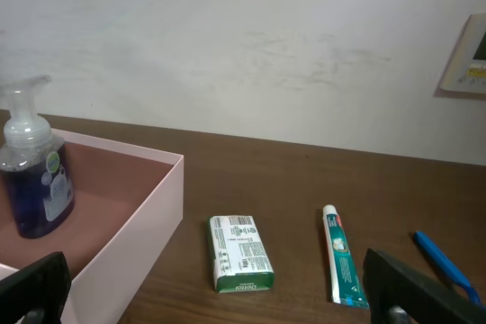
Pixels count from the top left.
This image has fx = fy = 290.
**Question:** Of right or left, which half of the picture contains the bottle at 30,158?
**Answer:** left

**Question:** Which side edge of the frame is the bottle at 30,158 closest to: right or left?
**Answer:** left

